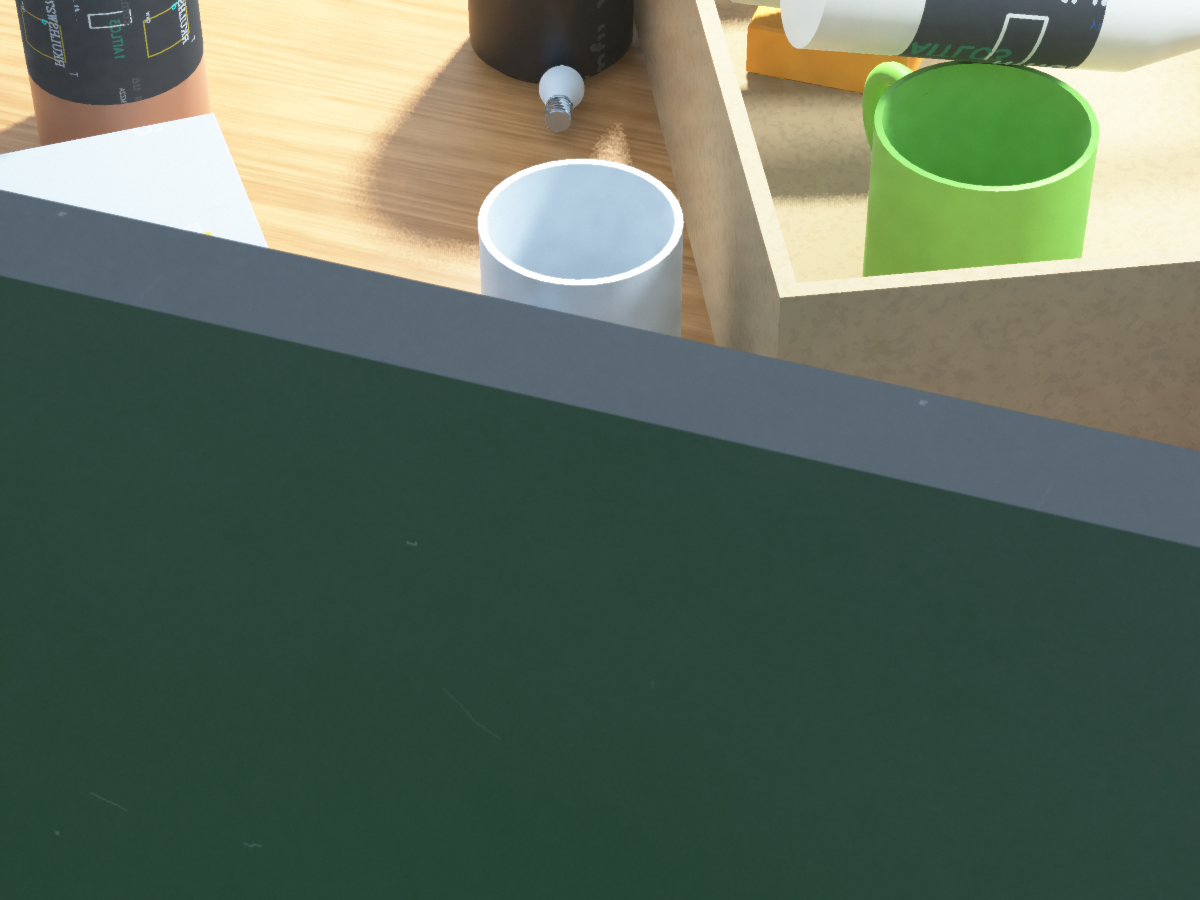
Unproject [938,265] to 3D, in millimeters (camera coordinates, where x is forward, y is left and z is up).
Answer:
(1084, -132, 72)

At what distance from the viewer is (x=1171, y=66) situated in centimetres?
125.1

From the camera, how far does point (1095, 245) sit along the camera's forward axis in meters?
1.16

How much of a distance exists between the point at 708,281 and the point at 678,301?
3.24 inches

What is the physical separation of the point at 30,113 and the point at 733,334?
364 millimetres

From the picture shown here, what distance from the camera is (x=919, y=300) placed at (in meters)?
0.96

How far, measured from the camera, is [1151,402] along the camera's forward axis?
1.00 metres

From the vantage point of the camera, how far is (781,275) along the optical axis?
0.96 metres

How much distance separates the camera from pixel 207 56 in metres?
1.27

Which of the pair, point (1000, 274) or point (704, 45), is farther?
point (704, 45)

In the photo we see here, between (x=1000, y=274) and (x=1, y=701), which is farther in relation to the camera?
(x=1000, y=274)

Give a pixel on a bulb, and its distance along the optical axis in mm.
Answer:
[560,96], 1214 mm

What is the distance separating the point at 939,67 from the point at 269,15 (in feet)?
1.12

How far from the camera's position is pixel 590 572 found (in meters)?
0.44

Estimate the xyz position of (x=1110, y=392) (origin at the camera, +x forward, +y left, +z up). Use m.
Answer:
(0.998, -0.184, 0.021)

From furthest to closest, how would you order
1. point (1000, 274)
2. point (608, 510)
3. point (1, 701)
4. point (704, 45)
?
point (704, 45) > point (1000, 274) > point (1, 701) > point (608, 510)

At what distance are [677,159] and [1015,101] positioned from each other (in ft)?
0.48

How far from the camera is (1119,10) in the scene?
3.563 ft
